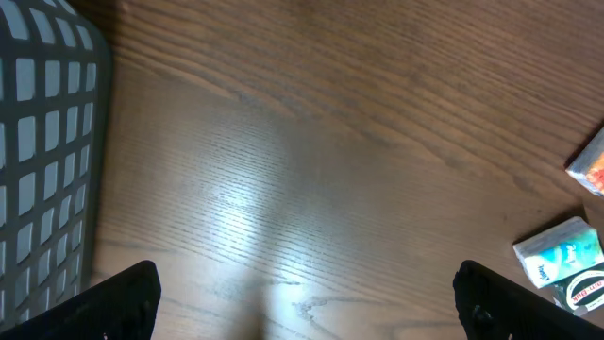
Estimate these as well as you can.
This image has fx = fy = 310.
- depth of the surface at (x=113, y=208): 31.5 cm
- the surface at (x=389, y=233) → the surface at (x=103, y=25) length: 34.3 cm
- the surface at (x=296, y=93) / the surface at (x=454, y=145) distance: 17.1 cm
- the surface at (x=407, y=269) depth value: 35.9 cm
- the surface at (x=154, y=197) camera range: 31.4 cm
